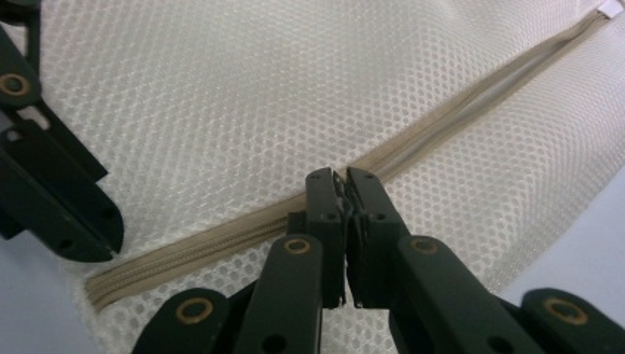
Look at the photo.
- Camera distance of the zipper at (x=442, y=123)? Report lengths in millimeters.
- The zipper at (x=442, y=123) lies at roughly 131 millimeters from the camera.
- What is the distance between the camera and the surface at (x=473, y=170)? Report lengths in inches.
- The camera sees the surface at (x=473, y=170) at a depth of 4.7 inches.
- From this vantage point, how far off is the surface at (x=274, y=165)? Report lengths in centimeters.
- In camera coordinates, the surface at (x=274, y=165) has a depth of 9.9 centimeters.
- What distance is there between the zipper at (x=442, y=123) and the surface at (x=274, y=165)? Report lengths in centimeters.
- The actual distance between the zipper at (x=442, y=123) and the surface at (x=274, y=165) is close to 7.5 centimeters.
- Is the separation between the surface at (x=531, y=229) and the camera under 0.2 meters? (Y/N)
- Y
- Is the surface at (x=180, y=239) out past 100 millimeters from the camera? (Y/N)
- N
